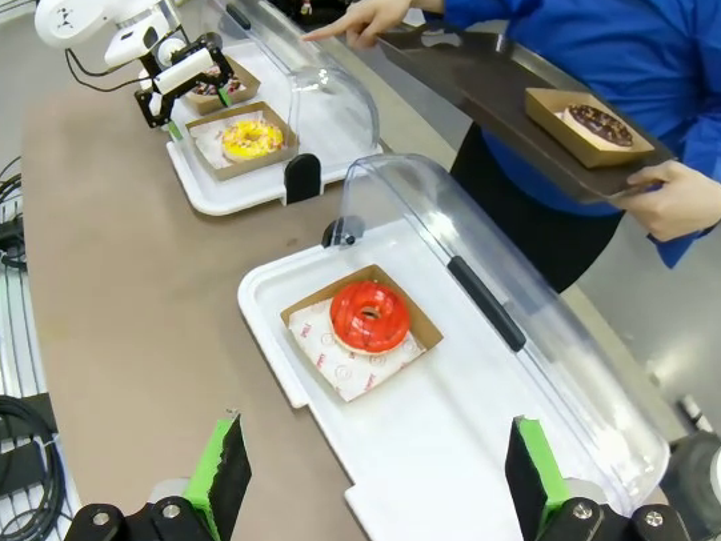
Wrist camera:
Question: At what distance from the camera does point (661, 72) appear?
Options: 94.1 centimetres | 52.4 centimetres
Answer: 52.4 centimetres

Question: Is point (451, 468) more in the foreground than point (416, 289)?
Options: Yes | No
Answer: Yes

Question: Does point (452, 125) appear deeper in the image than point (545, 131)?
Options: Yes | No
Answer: Yes

